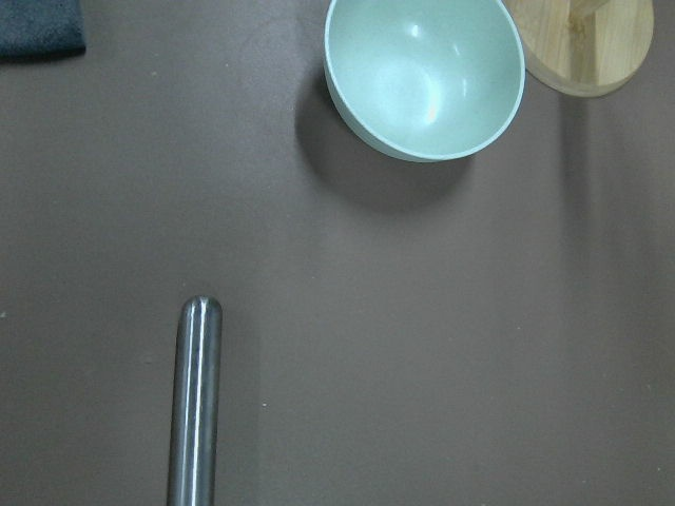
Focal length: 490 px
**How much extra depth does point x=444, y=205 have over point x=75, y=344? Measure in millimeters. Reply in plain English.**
Around 69 mm, I think.

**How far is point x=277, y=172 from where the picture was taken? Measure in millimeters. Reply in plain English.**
Its depth is about 324 mm.

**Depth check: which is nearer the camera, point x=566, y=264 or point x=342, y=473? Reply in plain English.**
That's point x=342, y=473.

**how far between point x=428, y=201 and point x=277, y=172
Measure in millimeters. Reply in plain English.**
roughly 110 mm

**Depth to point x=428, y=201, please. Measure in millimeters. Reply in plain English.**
Point x=428, y=201 sits about 350 mm away.

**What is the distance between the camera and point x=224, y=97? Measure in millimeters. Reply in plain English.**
Estimated at 321 mm.

